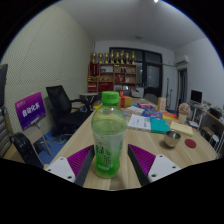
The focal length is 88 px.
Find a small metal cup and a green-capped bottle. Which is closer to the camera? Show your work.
Small metal cup: pixel (172, 139), depth ≈ 26.6 cm
Green-capped bottle: pixel (109, 137), depth ≈ 14.1 cm
Depths: 14.1 < 26.6
Answer: green-capped bottle
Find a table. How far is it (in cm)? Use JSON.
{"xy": [75, 140], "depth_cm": 33.9}
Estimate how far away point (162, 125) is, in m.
0.470
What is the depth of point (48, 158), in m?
0.848
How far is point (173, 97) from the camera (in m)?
2.768
